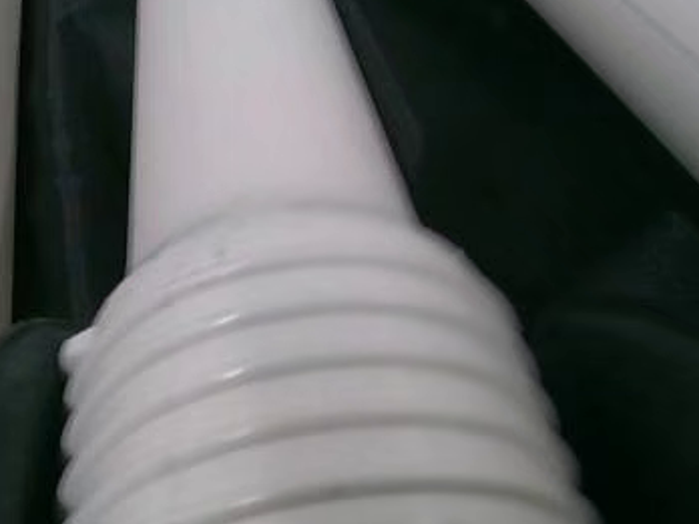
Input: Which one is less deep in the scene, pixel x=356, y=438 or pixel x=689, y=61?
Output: Pixel x=356, y=438
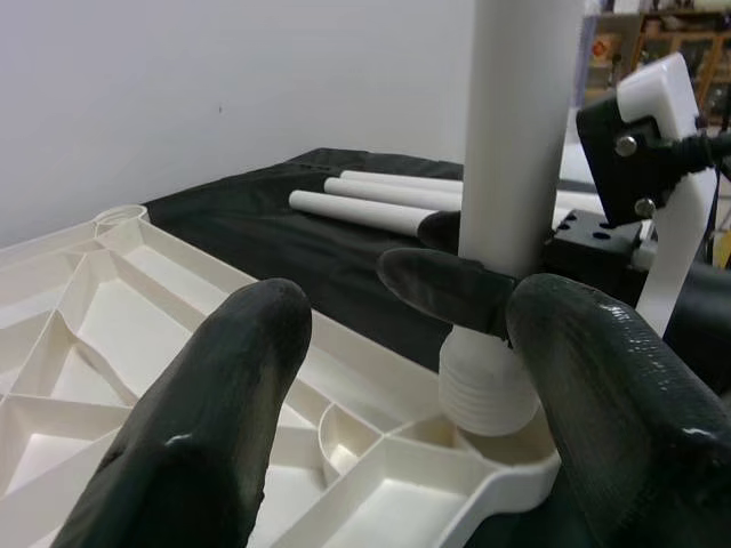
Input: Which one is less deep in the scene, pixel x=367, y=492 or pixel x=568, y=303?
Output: Pixel x=568, y=303
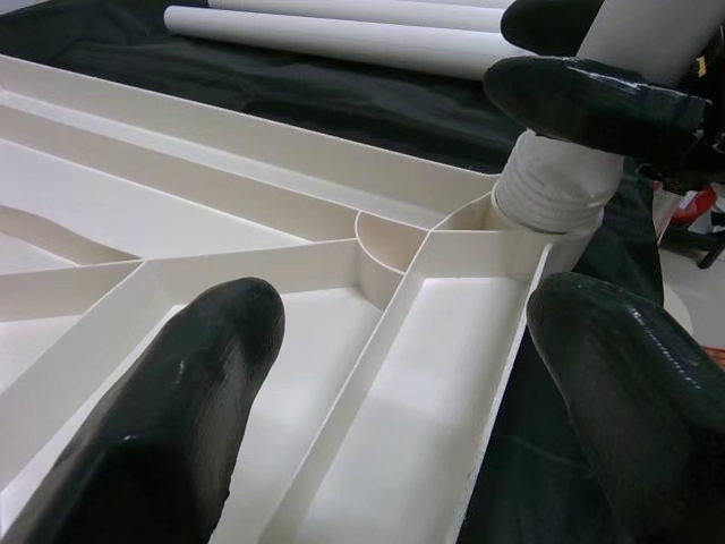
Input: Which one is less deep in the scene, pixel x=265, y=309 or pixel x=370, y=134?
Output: Pixel x=265, y=309
